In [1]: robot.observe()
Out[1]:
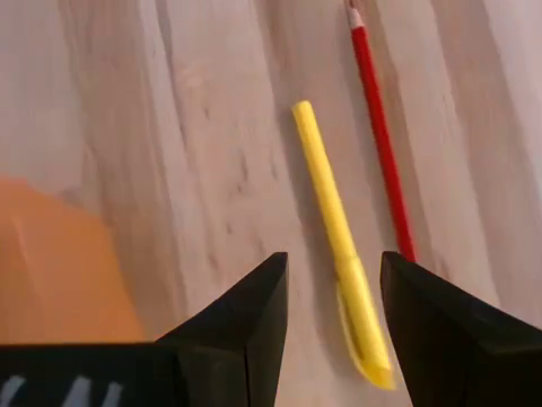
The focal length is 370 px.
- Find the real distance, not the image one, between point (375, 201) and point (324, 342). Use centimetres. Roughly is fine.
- roughly 7 centimetres
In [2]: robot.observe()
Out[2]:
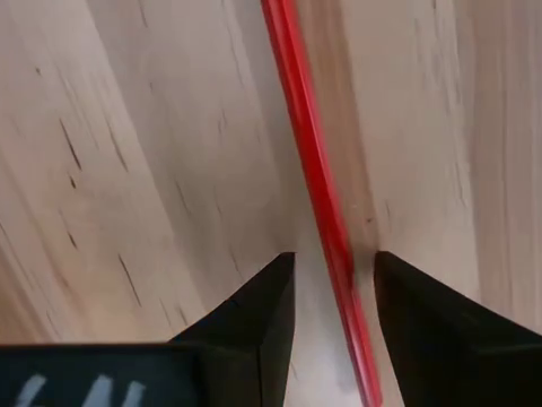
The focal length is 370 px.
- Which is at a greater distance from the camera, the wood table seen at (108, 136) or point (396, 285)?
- the wood table seen at (108, 136)
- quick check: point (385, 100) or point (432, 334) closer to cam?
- point (432, 334)
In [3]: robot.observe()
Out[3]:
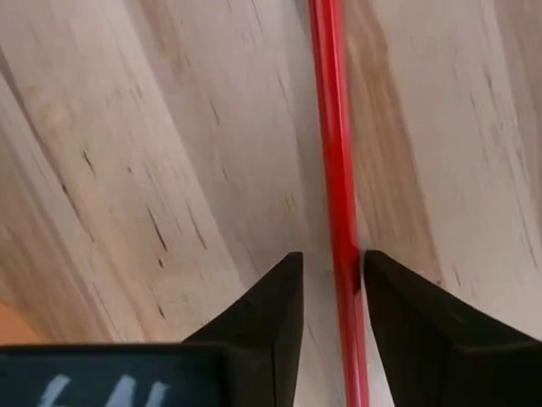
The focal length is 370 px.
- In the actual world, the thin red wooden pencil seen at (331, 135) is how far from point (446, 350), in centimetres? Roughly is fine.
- roughly 6 centimetres
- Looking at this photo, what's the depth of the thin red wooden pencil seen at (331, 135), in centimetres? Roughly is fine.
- roughly 10 centimetres
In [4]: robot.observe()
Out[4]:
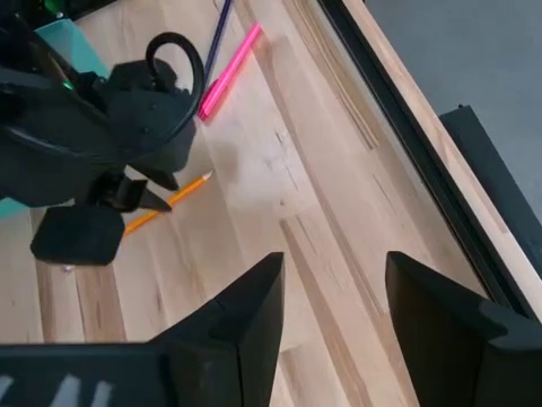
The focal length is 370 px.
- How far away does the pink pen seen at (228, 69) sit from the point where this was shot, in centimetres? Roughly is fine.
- roughly 43 centimetres
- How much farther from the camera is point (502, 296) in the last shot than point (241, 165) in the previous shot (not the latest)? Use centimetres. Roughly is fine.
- 18 centimetres
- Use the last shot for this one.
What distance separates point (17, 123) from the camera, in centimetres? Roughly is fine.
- roughly 19 centimetres
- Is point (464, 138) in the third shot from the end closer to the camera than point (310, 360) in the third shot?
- yep
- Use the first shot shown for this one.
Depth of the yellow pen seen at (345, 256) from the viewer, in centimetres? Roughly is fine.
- roughly 17 centimetres
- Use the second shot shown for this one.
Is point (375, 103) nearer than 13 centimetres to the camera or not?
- yep
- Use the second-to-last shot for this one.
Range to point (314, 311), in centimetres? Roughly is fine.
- roughly 12 centimetres
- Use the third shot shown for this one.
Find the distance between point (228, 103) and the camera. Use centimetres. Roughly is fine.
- roughly 10 centimetres
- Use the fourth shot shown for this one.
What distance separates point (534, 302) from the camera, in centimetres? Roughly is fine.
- roughly 28 centimetres
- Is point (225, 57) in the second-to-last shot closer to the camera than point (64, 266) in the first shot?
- yep
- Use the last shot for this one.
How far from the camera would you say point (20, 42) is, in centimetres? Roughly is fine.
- roughly 20 centimetres
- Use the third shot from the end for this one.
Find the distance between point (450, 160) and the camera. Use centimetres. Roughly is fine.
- roughly 10 centimetres
